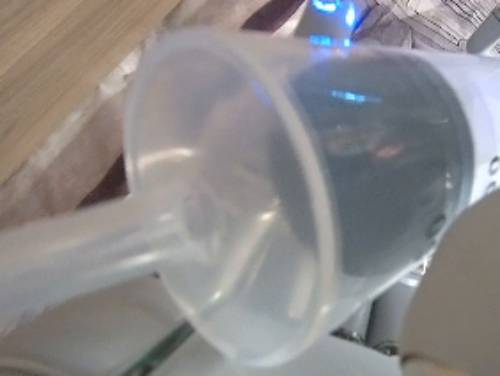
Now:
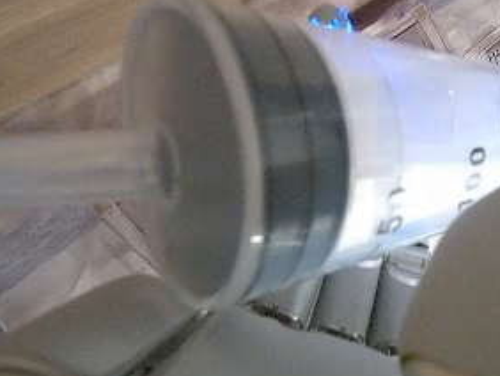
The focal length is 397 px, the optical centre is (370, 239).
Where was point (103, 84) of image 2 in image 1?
[52, 154]
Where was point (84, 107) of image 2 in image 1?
[40, 184]
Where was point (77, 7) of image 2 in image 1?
out of view
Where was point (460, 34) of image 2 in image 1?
out of view
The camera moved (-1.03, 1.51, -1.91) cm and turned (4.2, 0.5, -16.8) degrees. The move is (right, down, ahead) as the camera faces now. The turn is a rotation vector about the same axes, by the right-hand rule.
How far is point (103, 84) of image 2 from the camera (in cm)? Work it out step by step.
Same point in image 1: (52, 154)
Lens distortion: small, but non-square pixels can throw off triangulation
Depth by eye ~ 50.0 cm
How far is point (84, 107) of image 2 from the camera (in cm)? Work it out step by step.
Same point in image 1: (40, 184)
Lens distortion: small, but non-square pixels can throw off triangulation
Depth by eye ~ 49.0 cm
